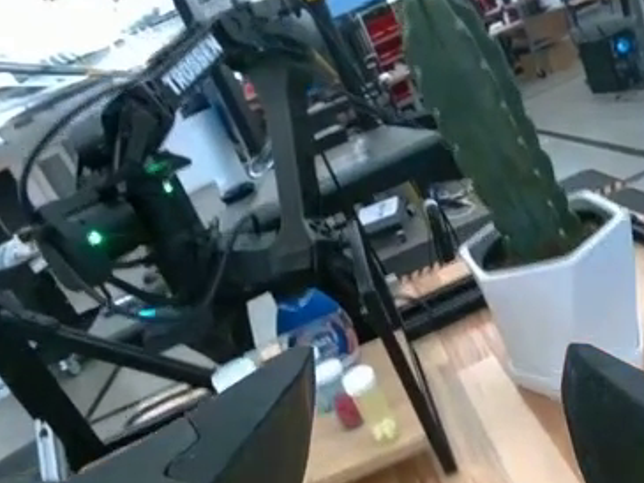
camera to the spot at <480, 325> distance pls
Answer in cm. -> About 65.5cm.
What's the extra depth of the spot at <182, 379> beyond the spot at <156, 455>, in cm? -> About 62.5cm.
Estimate the distance from the camera to the spot at <475, 53>. Answer in cm. -> About 40.0cm.
Depth estimate for the spot at <59, 64>, please. Answer in cm. -> About 419.1cm.
depth of the spot at <306, 62>
Answer in cm. -> About 69.1cm.
Give the depth of the spot at <413, 148> relative to the camera. Answer in cm. -> About 109.5cm.
What is the distance between the spot at <480, 325> and the spot at <156, 455>, measured point to point, in cm? -> About 63.0cm.
